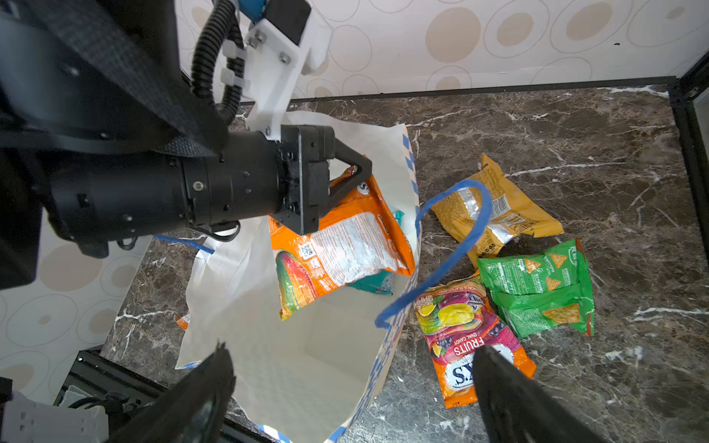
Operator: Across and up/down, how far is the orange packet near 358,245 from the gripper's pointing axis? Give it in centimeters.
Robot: Right 0.6 cm / down 2.4 cm
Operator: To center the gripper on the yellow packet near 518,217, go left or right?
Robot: Right
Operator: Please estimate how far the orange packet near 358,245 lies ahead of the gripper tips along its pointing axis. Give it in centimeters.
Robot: 11.4 cm
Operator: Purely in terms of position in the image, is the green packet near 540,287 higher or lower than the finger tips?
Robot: Higher
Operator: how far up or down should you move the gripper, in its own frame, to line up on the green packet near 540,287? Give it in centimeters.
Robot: Down 14.5 cm
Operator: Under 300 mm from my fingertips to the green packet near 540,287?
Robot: No
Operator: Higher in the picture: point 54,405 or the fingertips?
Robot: The fingertips
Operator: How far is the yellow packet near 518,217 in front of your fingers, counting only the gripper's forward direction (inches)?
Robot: 11.4 in
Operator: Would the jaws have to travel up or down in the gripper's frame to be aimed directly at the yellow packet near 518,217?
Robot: Down
